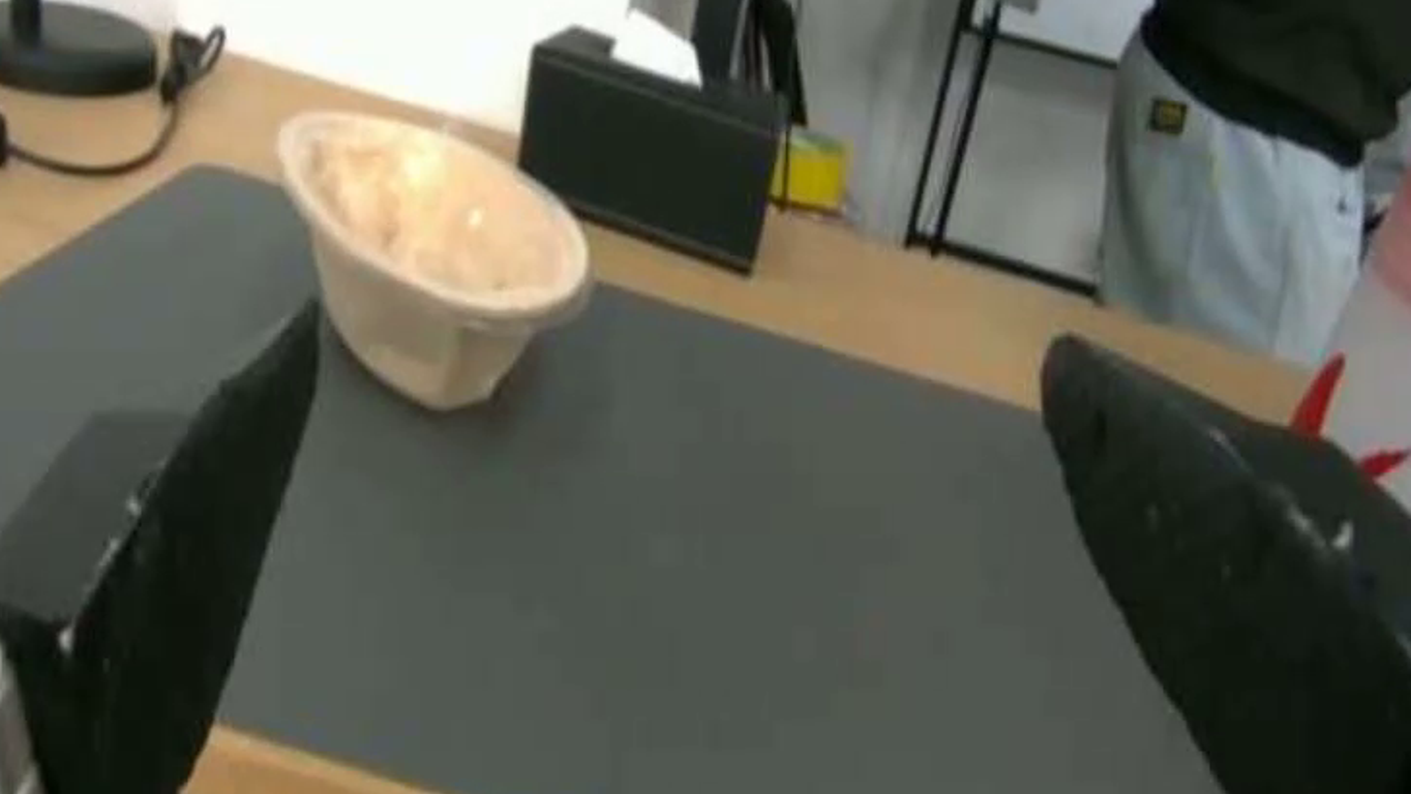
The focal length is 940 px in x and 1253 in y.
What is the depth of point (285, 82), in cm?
87.9
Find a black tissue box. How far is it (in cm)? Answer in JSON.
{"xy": [653, 157], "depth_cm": 72.7}
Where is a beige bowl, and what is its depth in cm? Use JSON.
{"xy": [453, 312], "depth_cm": 41.2}
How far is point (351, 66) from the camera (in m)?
0.92
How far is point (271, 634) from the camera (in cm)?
33.7
